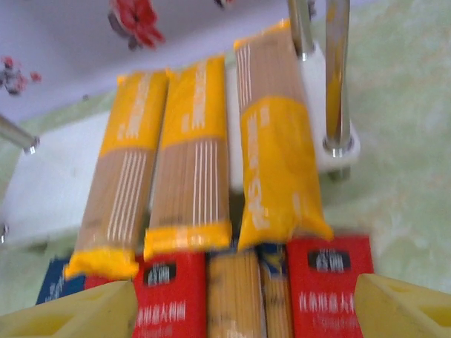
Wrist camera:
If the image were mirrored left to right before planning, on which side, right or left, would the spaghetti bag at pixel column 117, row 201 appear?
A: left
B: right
B

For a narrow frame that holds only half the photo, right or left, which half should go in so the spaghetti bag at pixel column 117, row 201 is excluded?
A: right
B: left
A

